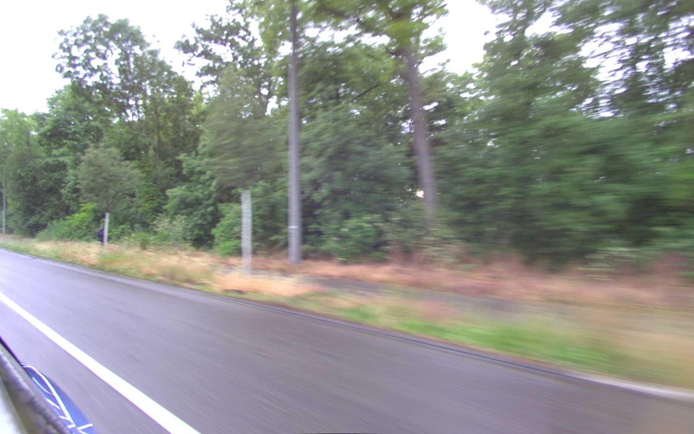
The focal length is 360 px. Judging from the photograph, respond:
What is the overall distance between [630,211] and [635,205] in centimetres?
22

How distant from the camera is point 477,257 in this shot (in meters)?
10.9

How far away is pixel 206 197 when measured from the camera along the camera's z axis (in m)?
22.9

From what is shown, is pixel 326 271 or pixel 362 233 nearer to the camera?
pixel 326 271

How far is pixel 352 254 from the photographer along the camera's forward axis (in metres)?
13.8

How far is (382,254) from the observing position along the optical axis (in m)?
14.5

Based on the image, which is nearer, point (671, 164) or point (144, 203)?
point (671, 164)

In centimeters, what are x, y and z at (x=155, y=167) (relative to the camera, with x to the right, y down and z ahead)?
(-1805, -457, 3503)

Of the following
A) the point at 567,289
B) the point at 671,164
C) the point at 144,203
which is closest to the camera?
the point at 567,289

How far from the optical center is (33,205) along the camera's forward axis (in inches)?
1838

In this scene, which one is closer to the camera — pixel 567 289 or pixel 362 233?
pixel 567 289

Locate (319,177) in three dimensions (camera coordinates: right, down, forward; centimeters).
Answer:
(-98, -166, 1595)

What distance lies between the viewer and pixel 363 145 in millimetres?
14868

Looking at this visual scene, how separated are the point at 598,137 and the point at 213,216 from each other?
789 inches

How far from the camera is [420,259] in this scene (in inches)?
470

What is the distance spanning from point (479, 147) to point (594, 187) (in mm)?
5002

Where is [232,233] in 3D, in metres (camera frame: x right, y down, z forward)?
(-6.17, 1.00, 20.39)

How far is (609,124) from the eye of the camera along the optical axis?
9.22 metres

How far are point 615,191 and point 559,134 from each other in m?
2.00

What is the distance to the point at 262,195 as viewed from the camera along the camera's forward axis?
17.5 meters

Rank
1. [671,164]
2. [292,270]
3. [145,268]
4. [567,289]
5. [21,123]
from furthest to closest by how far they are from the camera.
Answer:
1. [21,123]
2. [292,270]
3. [145,268]
4. [671,164]
5. [567,289]

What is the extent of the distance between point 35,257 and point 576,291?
1014 inches

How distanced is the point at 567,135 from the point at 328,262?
33.6 ft
